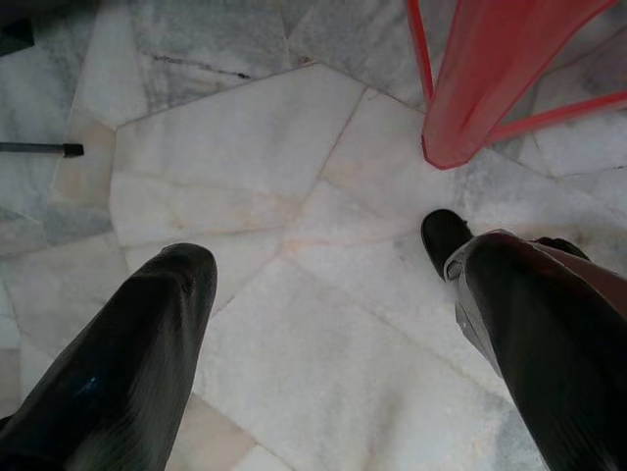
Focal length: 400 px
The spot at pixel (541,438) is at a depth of 0.074 m.
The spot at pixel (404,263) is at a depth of 0.634 m.
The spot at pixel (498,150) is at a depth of 0.601 m.
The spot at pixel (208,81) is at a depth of 0.699 m.
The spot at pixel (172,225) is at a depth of 0.729 m.
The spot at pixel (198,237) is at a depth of 0.718 m.
